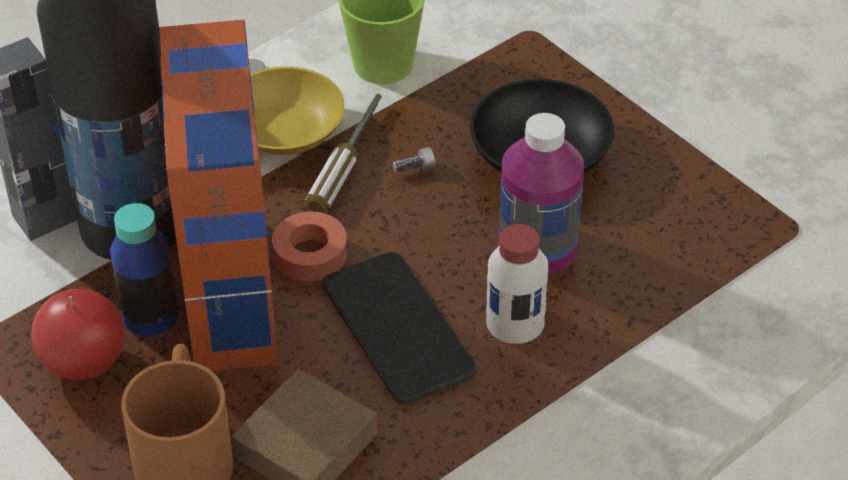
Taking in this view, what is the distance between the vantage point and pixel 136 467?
1.347 m

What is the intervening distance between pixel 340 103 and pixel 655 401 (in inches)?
15.57

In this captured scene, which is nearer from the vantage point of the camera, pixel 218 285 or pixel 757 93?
pixel 218 285

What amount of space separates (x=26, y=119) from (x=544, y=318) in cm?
43.4

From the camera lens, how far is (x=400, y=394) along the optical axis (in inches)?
55.87

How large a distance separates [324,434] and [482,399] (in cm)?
13.2

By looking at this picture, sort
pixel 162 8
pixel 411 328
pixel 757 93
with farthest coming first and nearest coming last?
pixel 162 8, pixel 757 93, pixel 411 328

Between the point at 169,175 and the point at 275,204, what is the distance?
0.940ft

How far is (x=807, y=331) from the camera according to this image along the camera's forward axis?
4.839 ft

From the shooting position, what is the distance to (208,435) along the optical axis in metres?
1.314

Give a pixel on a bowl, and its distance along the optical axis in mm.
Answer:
(534, 97), 1636 mm

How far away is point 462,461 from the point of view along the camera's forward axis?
138.6 cm

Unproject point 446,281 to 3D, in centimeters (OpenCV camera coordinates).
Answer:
(1.8, 3.4, 151.0)

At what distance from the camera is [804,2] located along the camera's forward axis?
175.7 centimetres

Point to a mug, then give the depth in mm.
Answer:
(175, 413), 1389 mm

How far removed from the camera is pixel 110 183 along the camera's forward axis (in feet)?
4.794

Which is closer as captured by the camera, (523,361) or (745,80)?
(523,361)

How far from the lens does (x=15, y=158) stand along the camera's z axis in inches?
58.19

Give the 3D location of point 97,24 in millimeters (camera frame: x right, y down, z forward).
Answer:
(-236, -156, 1354)
